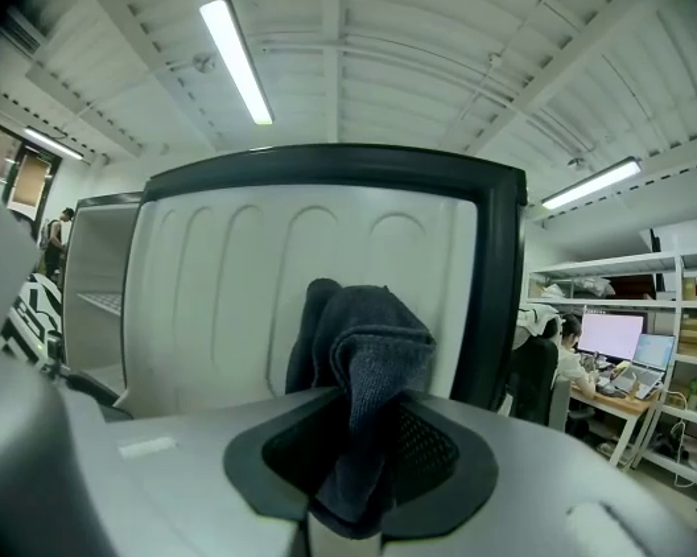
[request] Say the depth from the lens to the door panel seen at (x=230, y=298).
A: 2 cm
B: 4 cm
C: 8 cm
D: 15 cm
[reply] D
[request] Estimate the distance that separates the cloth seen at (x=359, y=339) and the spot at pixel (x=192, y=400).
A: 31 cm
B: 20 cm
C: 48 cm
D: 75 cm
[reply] B
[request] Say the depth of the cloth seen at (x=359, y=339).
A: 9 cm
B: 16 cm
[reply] A
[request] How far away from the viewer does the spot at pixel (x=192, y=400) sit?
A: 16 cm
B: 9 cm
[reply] A
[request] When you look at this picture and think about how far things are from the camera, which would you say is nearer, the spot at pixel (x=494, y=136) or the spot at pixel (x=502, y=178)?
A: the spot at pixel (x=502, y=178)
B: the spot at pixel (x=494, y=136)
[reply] A
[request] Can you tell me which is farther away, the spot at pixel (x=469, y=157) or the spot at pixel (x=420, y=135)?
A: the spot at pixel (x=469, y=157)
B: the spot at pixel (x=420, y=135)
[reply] B
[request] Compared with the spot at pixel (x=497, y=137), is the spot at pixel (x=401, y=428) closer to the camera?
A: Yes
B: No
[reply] A
